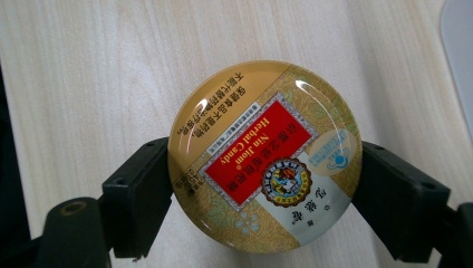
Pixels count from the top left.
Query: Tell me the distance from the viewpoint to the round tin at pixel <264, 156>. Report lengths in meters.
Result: 0.08 meters.
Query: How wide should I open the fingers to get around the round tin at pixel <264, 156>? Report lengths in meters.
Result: 0.07 meters.
